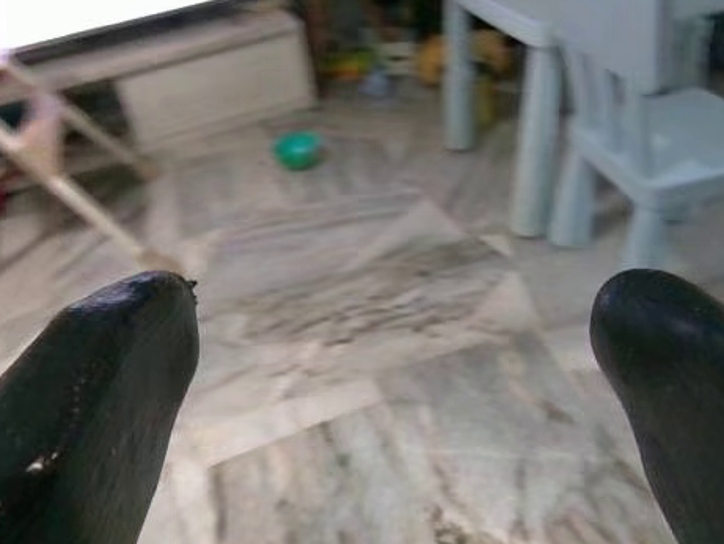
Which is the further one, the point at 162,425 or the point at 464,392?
the point at 464,392

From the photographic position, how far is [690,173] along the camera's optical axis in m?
0.960

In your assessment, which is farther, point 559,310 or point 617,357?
point 559,310

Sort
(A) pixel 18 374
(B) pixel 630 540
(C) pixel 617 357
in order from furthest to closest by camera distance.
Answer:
(B) pixel 630 540
(C) pixel 617 357
(A) pixel 18 374

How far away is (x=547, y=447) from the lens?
96.2cm

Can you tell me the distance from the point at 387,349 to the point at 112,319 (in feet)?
3.580

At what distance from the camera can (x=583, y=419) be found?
0.993m

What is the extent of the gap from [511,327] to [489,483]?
320 mm

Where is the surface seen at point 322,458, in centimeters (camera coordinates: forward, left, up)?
(100.0, 6.1, -29.1)

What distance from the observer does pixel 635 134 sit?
94.4cm

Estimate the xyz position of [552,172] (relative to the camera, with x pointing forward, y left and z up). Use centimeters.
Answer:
(126.0, -37.6, 19.7)

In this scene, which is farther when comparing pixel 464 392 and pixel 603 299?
pixel 464 392

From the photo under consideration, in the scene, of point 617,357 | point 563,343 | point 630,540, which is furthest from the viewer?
point 563,343

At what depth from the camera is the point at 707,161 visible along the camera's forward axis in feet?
3.227

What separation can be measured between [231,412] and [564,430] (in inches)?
21.50

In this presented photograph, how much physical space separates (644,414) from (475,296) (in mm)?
1156

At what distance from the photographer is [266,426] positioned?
106.0cm

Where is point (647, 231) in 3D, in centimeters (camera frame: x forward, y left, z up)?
(101.9, -45.8, 6.4)

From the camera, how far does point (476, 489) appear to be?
36.48 inches

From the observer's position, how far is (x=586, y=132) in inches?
43.59

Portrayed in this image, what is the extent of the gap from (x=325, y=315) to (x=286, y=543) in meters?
0.460

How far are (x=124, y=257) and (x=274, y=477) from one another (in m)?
0.752

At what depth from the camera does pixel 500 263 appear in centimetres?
129.9
